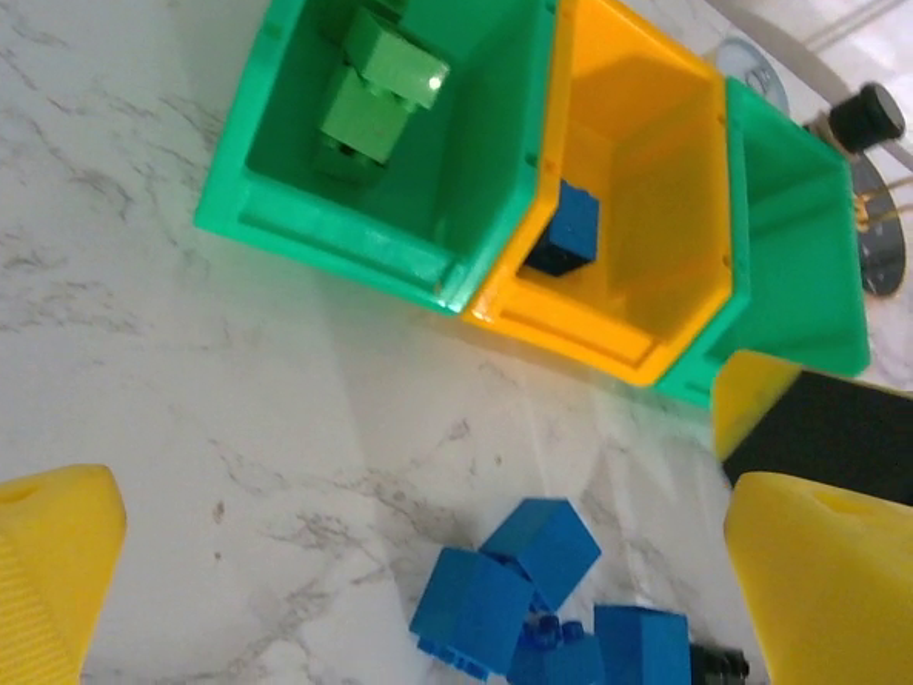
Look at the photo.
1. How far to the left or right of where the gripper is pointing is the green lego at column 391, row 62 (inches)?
0.6 in left
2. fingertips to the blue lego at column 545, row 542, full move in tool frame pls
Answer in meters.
0.053 m right, 0.147 m down and 0.114 m forward
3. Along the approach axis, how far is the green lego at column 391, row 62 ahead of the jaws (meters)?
0.183 m
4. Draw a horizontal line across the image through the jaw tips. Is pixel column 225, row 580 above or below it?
Below
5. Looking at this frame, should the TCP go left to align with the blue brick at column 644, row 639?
No
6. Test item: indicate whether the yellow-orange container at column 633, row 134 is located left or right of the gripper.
Right
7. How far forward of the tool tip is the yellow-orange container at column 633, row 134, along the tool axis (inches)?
12.8 in
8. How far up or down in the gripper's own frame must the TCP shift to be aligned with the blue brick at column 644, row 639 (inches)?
7.7 in down
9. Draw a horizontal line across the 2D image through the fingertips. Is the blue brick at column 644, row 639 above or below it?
Below
